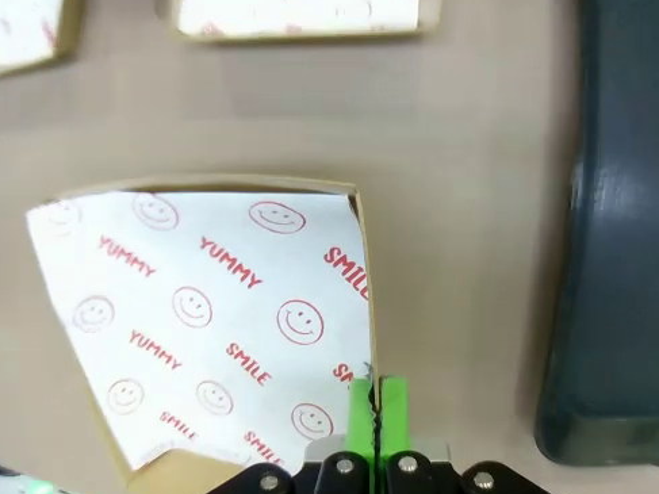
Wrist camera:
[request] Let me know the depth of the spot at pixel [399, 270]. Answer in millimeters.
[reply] 254
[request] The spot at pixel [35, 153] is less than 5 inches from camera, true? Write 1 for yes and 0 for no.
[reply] 0
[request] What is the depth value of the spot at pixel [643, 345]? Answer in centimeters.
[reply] 23
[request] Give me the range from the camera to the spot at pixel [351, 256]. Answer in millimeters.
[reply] 143
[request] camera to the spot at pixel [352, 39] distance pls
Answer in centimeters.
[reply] 24
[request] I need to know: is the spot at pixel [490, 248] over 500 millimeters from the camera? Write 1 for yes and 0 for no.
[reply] 0
